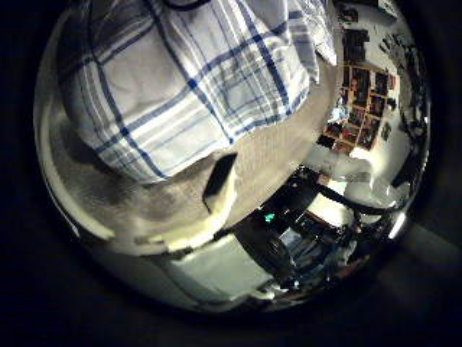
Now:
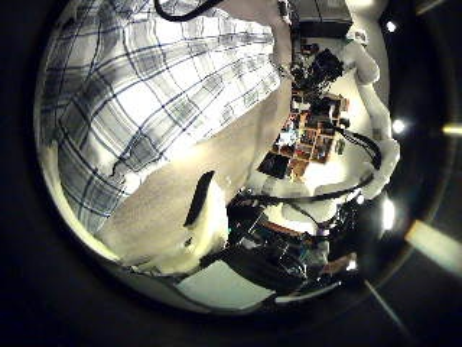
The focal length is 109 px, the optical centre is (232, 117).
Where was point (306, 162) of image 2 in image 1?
[352, 146]
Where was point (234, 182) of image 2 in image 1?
[299, 150]
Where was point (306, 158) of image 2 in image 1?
[352, 141]
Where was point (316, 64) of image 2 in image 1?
moved
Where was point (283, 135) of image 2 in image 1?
[334, 110]
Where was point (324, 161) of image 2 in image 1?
[369, 146]
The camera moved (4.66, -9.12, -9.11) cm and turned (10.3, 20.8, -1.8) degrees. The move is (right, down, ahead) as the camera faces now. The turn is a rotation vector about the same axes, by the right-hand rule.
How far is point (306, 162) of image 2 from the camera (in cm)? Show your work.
Match in image 1: (352, 146)
Lens distortion: too large to triangulate
Depth ≈ 215.5 cm
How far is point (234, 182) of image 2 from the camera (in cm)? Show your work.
Match in image 1: (299, 150)
Lens distortion: too large to triangulate
Depth ≈ 28.8 cm
